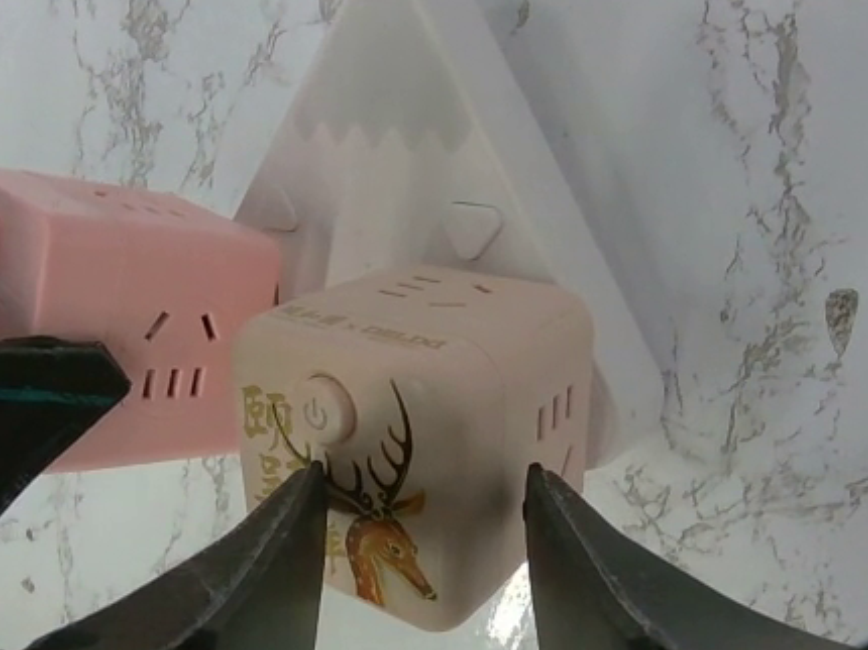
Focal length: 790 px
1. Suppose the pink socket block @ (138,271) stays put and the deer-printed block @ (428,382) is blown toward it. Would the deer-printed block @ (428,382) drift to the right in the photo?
no
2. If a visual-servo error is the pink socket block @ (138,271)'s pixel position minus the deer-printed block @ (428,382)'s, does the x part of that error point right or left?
left
